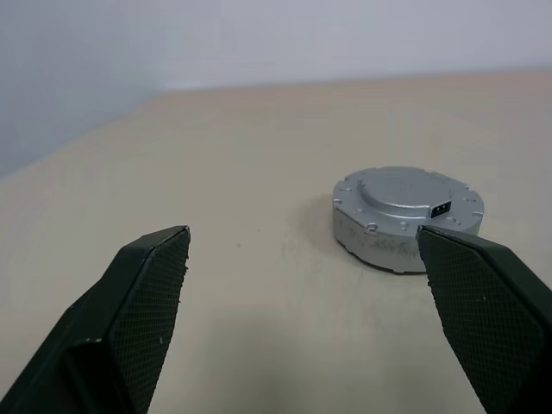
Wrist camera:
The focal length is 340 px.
Distance of point (385, 281) from the lens in centimetres?
19.6 centimetres
Compare the depth of point (392, 280) and point (161, 243). Which is farther?
point (392, 280)
What distance separates point (329, 266) from the camera in centimetres?
21.3 centimetres
Does point (354, 275) lie beyond 46 centimetres of the camera? Return a boolean.
false
